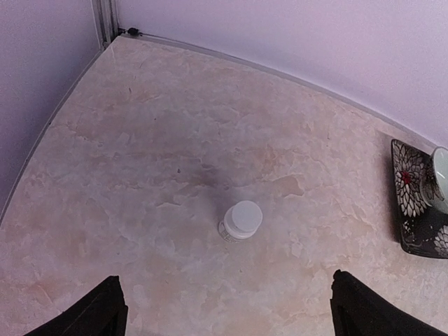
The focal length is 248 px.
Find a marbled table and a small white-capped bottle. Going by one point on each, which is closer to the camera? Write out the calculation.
Marbled table: at (139, 139), depth: about 29.3 cm
Small white-capped bottle: at (241, 219), depth: about 21.3 cm
Depths: 21.3 < 29.3
Closer to the camera: small white-capped bottle
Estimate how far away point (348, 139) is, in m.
0.36
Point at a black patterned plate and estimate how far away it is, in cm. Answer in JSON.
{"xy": [415, 203], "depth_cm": 32.2}
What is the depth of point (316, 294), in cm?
24.8
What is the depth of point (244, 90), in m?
0.36
